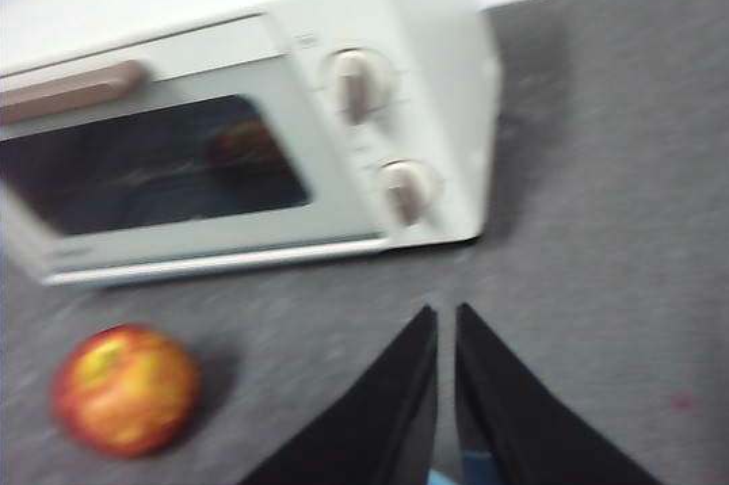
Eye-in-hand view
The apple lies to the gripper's left.
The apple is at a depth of 34cm.
